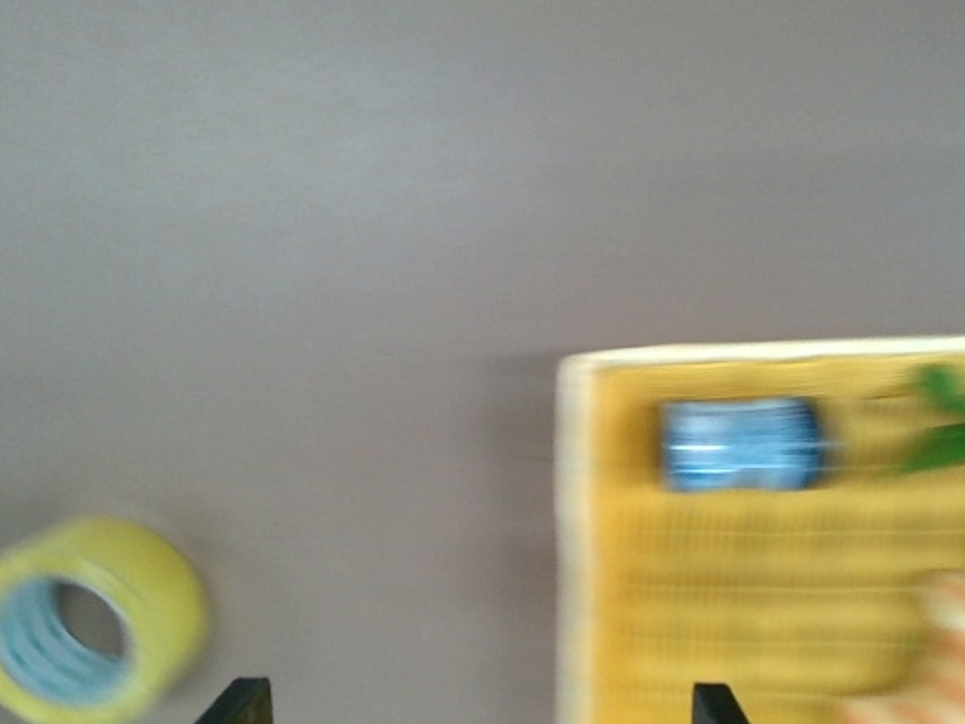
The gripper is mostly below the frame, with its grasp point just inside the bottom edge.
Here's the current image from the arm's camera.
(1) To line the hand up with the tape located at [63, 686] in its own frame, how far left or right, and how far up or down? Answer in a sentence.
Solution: To line the gripper up with the tape located at [63, 686] in its own frame, it should move 26.6 centimetres left and 11.4 centimetres down.
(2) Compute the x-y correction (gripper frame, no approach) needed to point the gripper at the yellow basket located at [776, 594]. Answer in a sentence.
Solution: Aligning the claw with the yellow basket located at [776, 594] in gripper coordinates takes 15.2 centimetres right and 5.9 centimetres down.
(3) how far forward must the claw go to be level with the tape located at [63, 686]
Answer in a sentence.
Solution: Along the tool axis, the tape sits beyond the tool tip by 24.3 centimetres.
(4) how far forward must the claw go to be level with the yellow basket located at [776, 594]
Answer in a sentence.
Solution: Along the tool axis, the yellow basket sits beyond the tool tip by 24.3 centimetres.
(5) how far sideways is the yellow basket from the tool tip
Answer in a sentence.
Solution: The left-right offset of the yellow basket with respect to the end effector is 15.2 centimetres right.
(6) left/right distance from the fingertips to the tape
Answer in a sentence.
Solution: Taken left-right from the claw, the tape is located 26.6 centimetres left.
